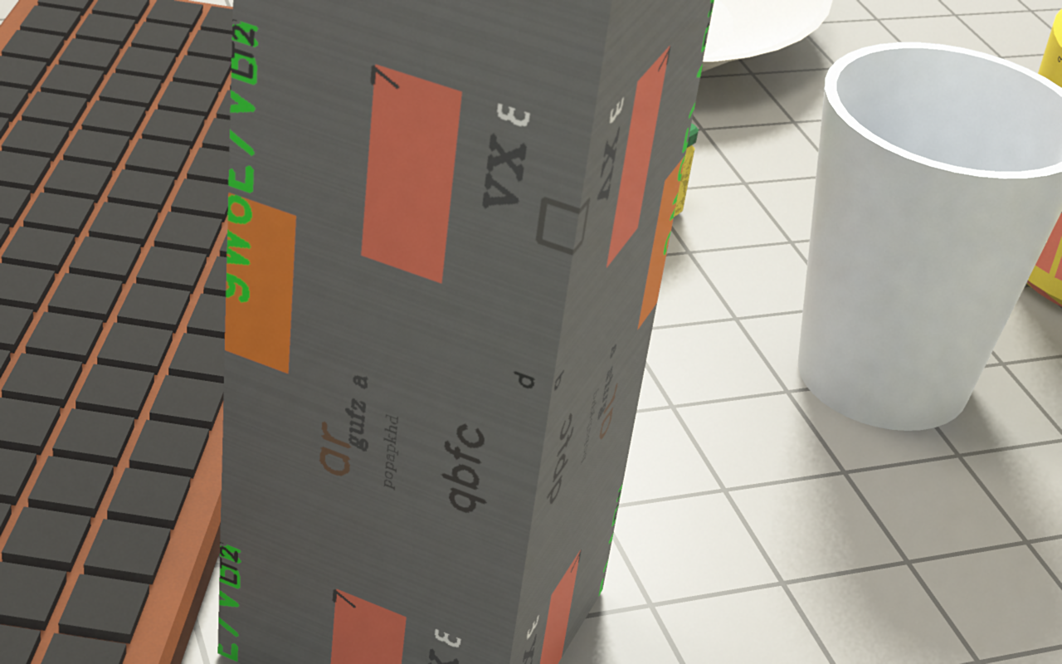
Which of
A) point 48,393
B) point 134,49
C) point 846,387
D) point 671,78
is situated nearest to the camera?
point 671,78

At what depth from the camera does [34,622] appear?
409 mm

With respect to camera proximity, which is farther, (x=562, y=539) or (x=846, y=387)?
(x=846, y=387)

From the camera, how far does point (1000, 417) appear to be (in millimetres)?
539

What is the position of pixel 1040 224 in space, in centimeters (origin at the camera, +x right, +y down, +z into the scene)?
(13.3, -2.8, 48.6)

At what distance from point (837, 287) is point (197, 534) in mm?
187

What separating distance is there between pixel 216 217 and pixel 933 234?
0.684 feet

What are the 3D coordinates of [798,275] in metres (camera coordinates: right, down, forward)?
(0.085, -0.018, 0.588)

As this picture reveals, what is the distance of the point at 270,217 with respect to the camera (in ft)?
1.16

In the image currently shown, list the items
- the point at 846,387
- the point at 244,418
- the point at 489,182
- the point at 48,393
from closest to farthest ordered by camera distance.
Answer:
the point at 489,182 < the point at 244,418 < the point at 48,393 < the point at 846,387

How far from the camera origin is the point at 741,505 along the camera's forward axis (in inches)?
19.45

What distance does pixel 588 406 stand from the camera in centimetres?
38.0

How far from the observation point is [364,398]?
1.209 ft

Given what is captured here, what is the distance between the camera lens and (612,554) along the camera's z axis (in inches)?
18.60

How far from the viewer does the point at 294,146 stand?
1.126 feet

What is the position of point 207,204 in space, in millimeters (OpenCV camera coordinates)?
(-96, -38, 550)

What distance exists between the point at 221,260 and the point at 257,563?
143mm

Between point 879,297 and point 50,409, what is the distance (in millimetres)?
219

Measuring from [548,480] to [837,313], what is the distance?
0.17 metres

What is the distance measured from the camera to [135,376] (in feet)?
1.58

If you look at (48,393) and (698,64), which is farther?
(48,393)

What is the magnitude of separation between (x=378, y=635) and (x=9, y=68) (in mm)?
284
